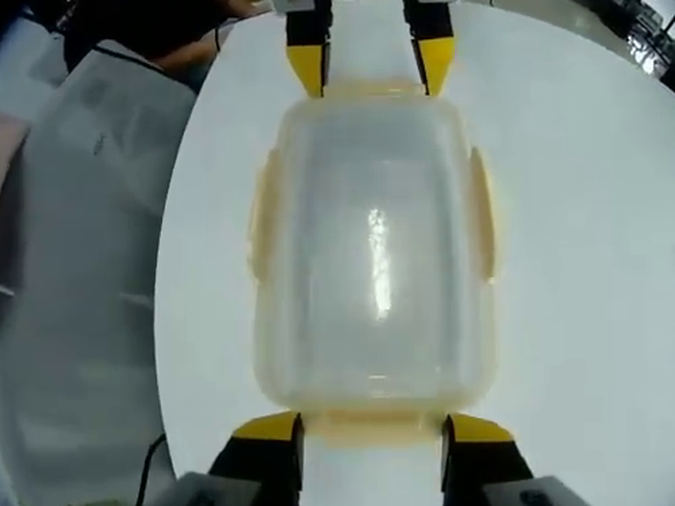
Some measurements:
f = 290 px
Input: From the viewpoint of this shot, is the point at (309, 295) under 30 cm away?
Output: yes
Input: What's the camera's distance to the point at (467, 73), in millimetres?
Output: approximately 241 mm
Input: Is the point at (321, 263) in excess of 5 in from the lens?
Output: yes
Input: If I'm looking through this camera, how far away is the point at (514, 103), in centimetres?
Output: approximately 22.3 cm
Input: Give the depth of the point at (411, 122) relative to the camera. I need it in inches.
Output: approximately 8.6 in
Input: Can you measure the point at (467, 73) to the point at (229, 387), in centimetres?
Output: approximately 37.2 cm
